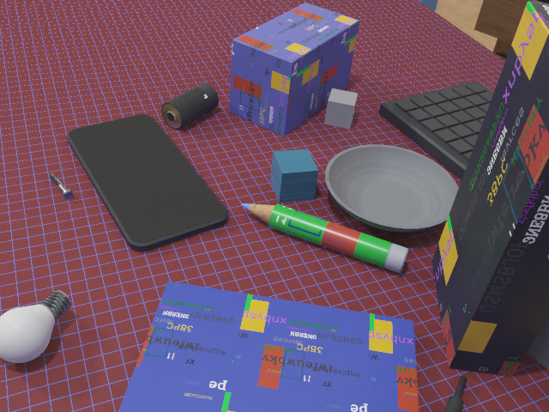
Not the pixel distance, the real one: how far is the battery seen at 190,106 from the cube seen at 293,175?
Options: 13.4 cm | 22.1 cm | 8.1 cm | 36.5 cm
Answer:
13.4 cm
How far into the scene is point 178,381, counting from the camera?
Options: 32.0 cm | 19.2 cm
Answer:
32.0 cm
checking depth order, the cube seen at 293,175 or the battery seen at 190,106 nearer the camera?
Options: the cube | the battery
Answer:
the cube
